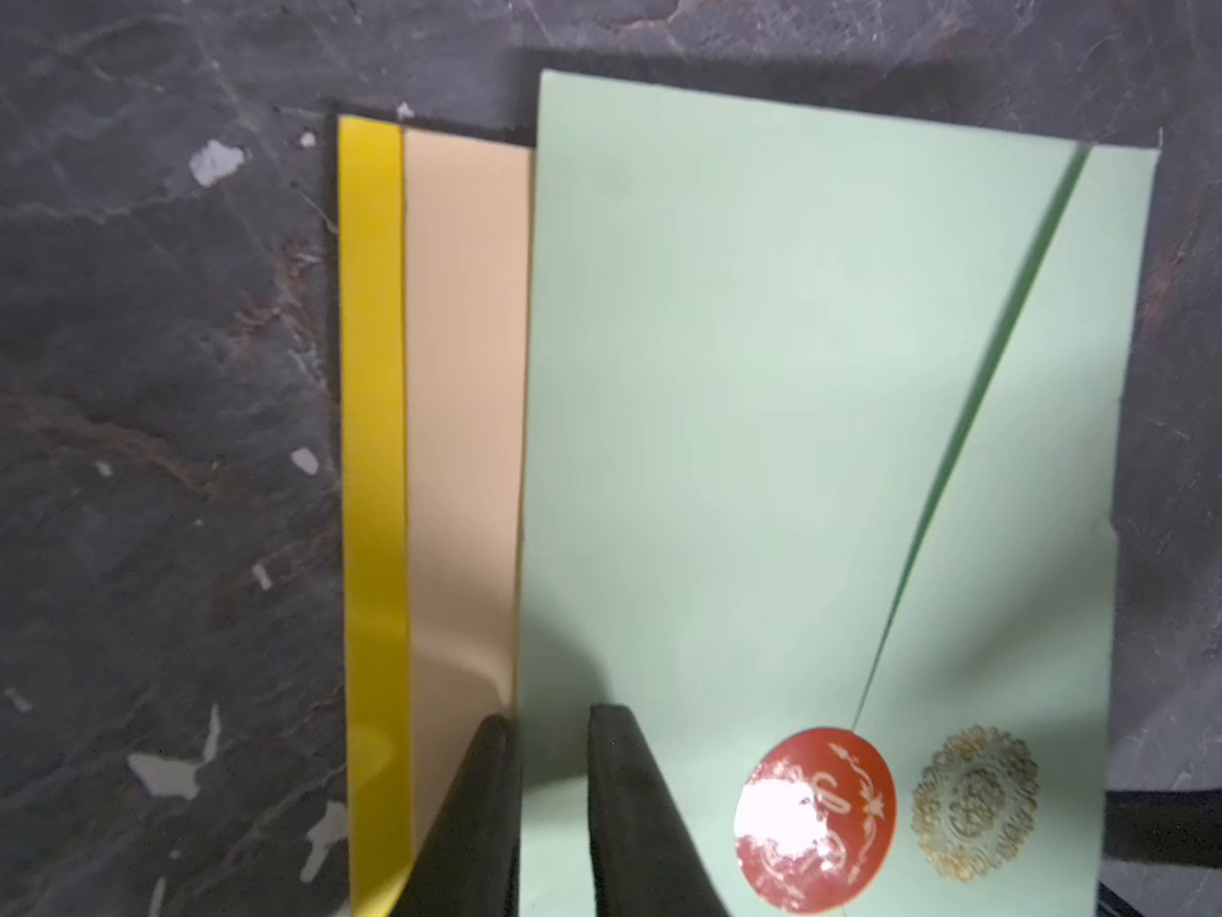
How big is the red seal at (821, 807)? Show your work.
Physical size ≈ 3.1 cm
Edge pixels: (773, 905), (857, 736)
Size in the image = sqrt((857 - 773)^2 + (905 - 736)^2) = 189 px
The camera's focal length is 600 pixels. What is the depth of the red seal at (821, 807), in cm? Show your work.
Distance = focal length * physical size / size in the image = 600 * 3.1 / 189 = 9.8 cm
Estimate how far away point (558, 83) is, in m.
0.09
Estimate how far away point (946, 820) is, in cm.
11.0
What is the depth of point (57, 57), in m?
0.07
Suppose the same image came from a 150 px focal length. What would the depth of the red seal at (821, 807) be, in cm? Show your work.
Distance = focal length * physical size / size in the image = 150 * 3.1 / 189 = 2.5 cm
